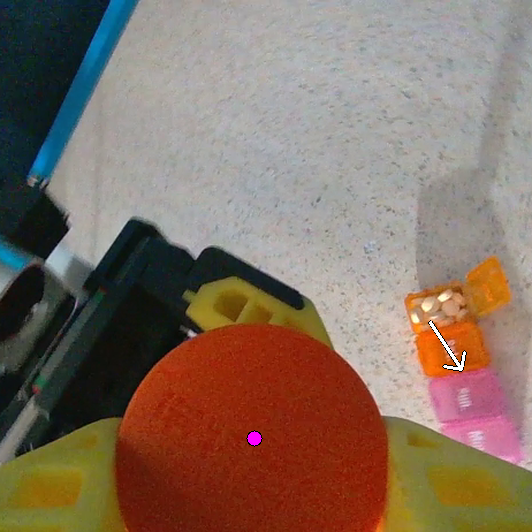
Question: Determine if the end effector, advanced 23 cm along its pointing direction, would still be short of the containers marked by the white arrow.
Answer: No

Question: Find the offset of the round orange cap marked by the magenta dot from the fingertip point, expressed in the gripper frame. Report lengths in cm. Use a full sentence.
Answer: In the end effector's own frame, reaching the round orange cap marked by the magenta dot takes a move of 0.1 cm to the left, 1.7 cm up and 1.3 cm back.

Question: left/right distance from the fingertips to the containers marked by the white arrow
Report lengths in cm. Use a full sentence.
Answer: Lining my fingers up with the containers marked by the white arrow takes a sideways move of 12.9 cm to the right.

